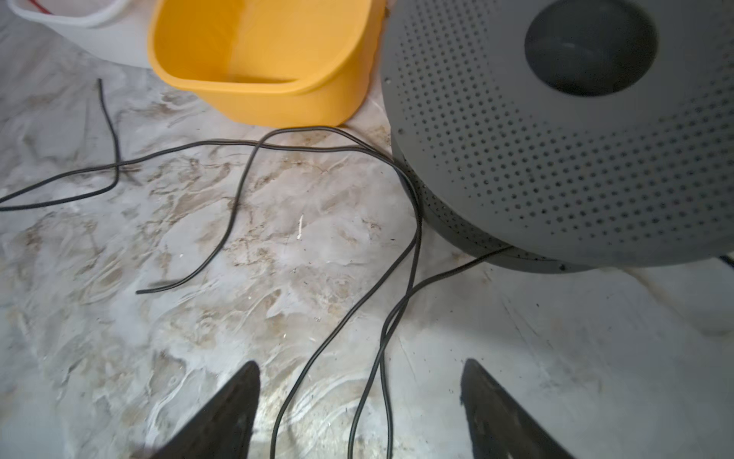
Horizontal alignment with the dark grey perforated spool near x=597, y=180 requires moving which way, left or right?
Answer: right
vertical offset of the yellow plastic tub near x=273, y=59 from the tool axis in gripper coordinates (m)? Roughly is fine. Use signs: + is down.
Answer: -0.11
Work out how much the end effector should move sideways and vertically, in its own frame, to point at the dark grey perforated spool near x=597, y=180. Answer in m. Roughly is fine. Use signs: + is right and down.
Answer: 0.10, -0.05
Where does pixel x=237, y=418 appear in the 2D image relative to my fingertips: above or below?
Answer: below
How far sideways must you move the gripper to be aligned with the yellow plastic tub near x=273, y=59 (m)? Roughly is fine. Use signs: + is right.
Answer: -0.08
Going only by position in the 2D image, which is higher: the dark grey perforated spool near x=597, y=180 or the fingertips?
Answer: the dark grey perforated spool near x=597, y=180
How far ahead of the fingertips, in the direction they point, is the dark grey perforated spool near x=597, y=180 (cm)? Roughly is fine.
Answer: 4
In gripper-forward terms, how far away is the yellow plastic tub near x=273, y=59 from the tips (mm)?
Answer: 215
